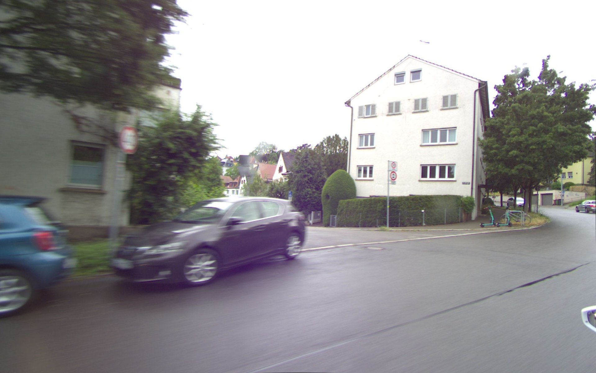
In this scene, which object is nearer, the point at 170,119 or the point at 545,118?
the point at 170,119

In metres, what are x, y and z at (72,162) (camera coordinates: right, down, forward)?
(-7.03, -0.77, 9.43)

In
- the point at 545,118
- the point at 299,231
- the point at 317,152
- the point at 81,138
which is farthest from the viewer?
the point at 317,152

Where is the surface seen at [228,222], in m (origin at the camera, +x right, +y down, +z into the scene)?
(-1.30, 0.58, 5.51)

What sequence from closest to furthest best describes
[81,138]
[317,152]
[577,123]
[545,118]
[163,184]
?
[81,138] → [163,184] → [545,118] → [577,123] → [317,152]

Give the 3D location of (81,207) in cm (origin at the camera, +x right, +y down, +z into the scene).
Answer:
(-668, 55, 934)

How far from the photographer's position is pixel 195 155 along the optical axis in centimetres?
1097

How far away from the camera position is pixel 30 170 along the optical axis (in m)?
8.74

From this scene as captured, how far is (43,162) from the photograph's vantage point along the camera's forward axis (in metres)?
8.89

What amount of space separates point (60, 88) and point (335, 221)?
22.5 meters

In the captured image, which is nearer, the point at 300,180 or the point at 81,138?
the point at 81,138

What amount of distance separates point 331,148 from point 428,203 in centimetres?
2217

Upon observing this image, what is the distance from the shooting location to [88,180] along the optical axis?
960 cm

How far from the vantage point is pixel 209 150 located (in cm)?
1186

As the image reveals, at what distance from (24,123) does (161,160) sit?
3.71 metres

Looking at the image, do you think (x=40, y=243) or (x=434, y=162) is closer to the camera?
(x=40, y=243)

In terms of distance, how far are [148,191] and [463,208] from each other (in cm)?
2086

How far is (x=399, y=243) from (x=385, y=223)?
40.8 feet

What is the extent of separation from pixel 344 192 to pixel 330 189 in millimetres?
1241

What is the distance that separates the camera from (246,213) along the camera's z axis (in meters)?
6.70

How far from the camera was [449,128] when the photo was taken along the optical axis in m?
25.9

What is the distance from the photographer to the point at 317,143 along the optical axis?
141ft

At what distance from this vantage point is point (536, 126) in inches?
802
